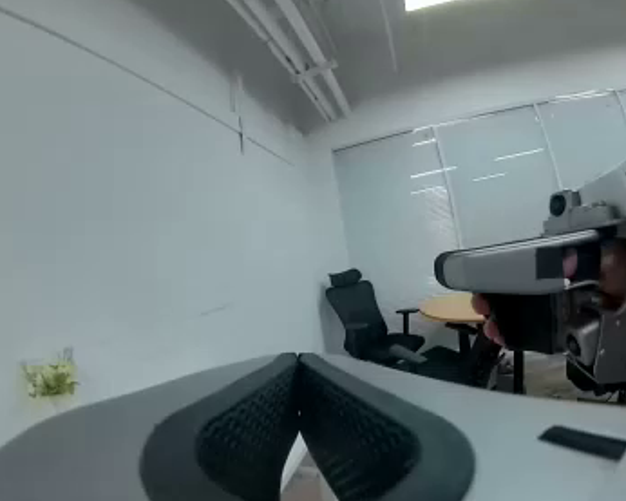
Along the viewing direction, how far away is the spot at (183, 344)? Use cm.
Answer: 83.3 cm
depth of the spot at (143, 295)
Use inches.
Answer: 27.8 in
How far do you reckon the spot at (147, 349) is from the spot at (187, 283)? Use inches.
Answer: 10.0 in
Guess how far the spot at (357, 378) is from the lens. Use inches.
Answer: 3.6 in
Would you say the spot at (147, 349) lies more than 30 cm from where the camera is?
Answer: yes
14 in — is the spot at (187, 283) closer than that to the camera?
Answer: no
